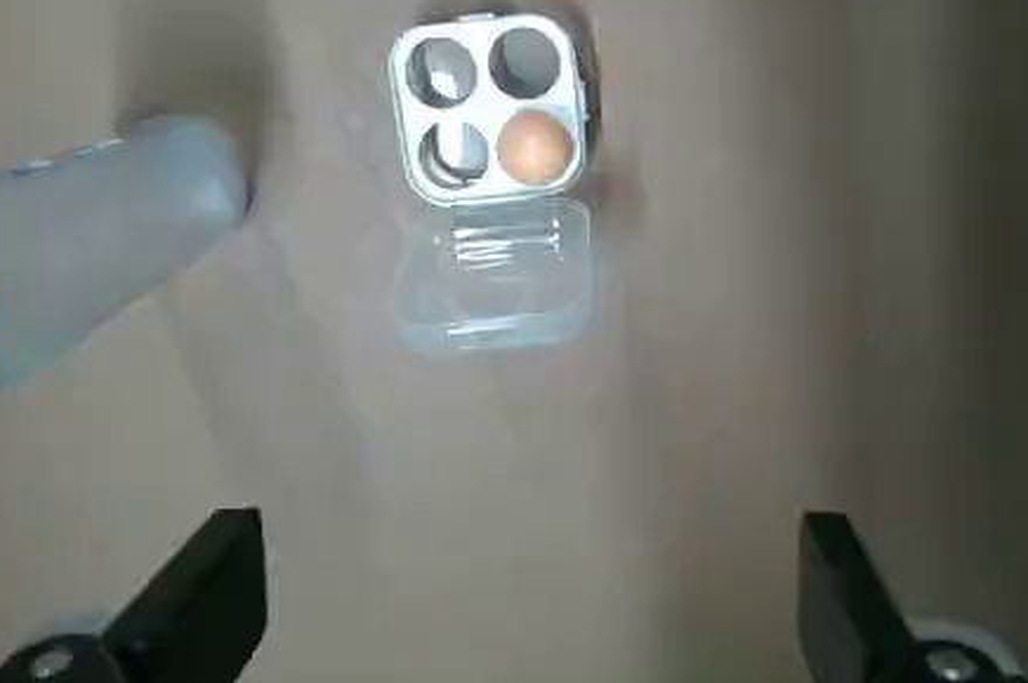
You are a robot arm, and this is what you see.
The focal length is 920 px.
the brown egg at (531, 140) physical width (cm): 4.0
